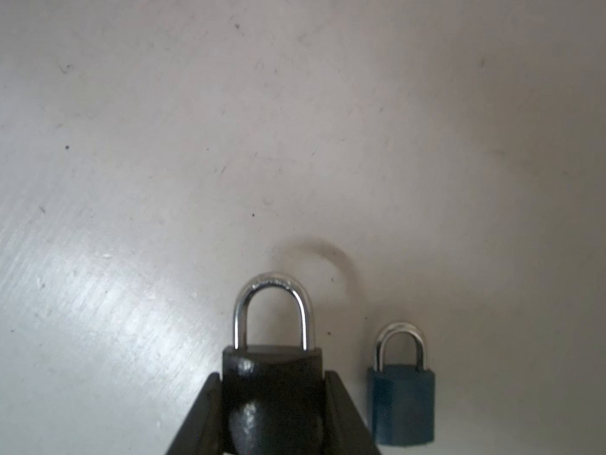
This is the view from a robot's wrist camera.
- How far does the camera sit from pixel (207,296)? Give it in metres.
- Close to 0.115 m.
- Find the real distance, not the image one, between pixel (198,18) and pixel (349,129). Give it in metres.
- approx 0.073 m
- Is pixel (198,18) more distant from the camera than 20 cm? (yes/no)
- no
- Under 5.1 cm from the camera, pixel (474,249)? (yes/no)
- no
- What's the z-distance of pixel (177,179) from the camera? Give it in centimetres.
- Close to 11.1 cm.
